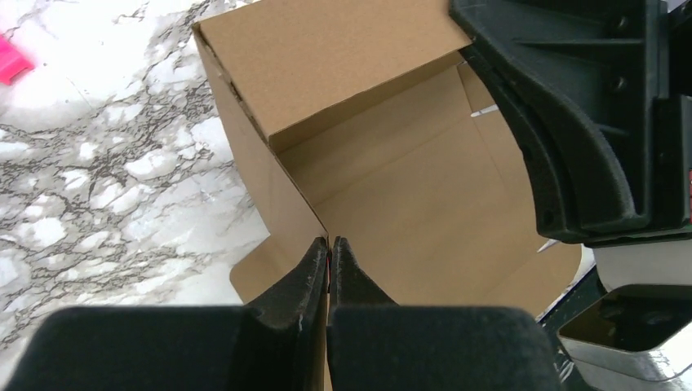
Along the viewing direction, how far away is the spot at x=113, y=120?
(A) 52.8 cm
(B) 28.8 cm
B
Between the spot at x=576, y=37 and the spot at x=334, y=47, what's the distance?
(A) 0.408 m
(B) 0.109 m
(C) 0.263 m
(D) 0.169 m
B
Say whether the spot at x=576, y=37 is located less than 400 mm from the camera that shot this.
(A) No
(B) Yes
B
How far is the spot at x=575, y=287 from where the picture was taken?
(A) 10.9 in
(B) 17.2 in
B
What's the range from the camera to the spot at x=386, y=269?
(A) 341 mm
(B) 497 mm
A
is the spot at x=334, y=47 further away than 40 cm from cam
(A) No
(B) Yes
A
